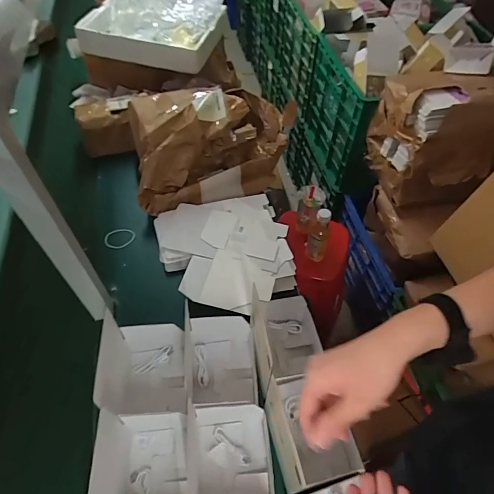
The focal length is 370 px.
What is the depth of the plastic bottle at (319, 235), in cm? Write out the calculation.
Opposite edges: (326, 208), (312, 261)
True span ≈ 17.5 cm
Span in pixels = √((326 − 312)² + (261 − 208)²) = 55 px
Depth = focal length × true span ÷ span in pixels = 370 × 17.5 ÷ 55 = 117.7 cm
